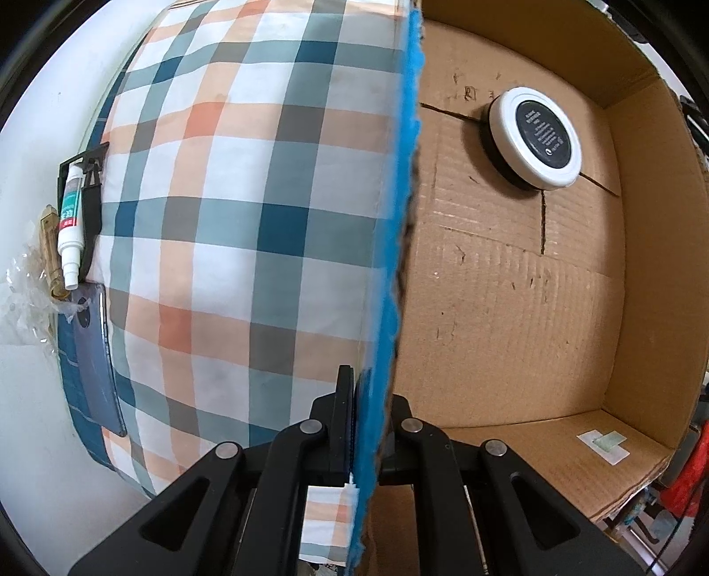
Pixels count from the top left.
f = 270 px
Prompt: Depth reading at the spot at (282, 380)?
Response: 16.2 cm

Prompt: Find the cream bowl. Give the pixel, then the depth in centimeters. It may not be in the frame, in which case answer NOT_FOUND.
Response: NOT_FOUND

Prompt: Depth estimate for the cardboard box at pixel (510, 288), please. It may not be in the frame, in which case answer NOT_FOUND.
Response: 15.4 cm

